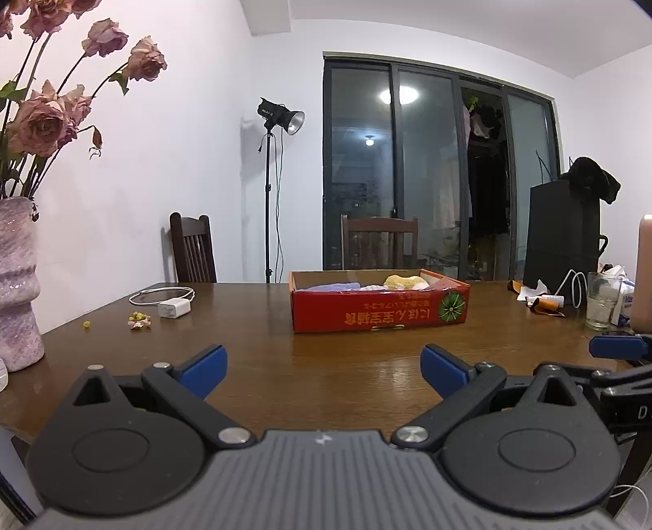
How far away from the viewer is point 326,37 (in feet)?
6.40

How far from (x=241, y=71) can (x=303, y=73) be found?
0.50 metres

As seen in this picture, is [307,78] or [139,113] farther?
[307,78]

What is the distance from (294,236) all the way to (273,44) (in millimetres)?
1620

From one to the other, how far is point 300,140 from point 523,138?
6.702 feet

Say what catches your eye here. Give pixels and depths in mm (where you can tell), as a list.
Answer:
- red cardboard box [379,318]: 506 mm
- purple cloth [334,286]
- black bag [564,237]: 604 mm
- yellow plush [401,281]: 675 mm

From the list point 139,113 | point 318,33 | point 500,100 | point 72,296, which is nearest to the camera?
point 72,296

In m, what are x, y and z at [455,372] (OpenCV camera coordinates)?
(0.048, 0.037, 0.101)

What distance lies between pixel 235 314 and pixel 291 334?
0.547ft

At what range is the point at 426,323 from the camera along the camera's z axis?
0.52m

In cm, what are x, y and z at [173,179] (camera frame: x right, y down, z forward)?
(-57.0, -35.2, 101.9)

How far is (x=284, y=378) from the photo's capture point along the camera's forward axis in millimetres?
343

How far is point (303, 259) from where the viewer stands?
7.251 feet

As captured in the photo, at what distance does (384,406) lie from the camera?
285mm

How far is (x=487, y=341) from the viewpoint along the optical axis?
0.43 m

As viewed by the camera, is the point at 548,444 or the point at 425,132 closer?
the point at 548,444

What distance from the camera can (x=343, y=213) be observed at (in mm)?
2318

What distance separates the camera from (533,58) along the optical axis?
192.6 centimetres
